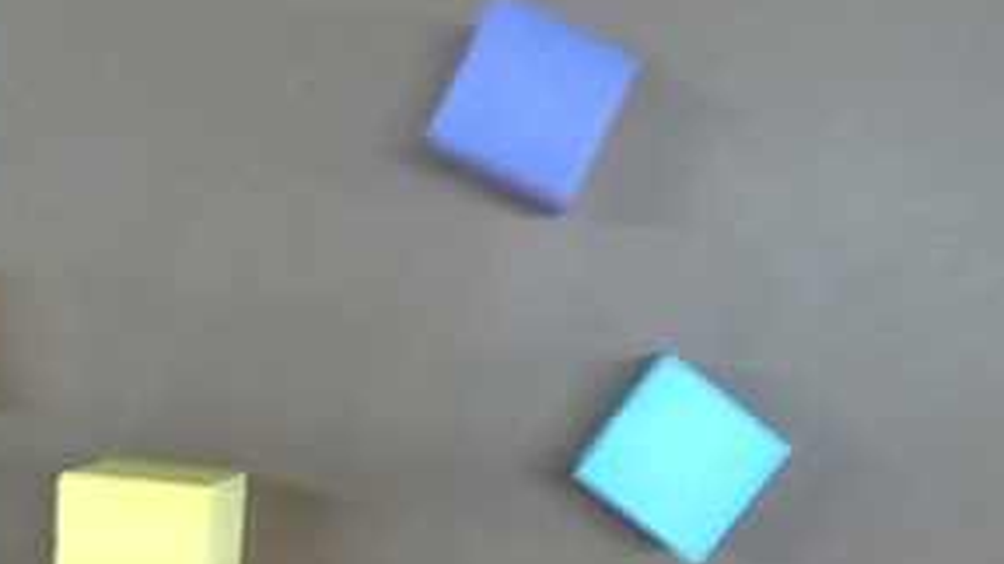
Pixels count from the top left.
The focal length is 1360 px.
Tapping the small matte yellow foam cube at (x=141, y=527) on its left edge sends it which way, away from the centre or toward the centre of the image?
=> toward the centre
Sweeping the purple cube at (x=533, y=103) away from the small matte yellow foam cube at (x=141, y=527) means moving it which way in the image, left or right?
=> right
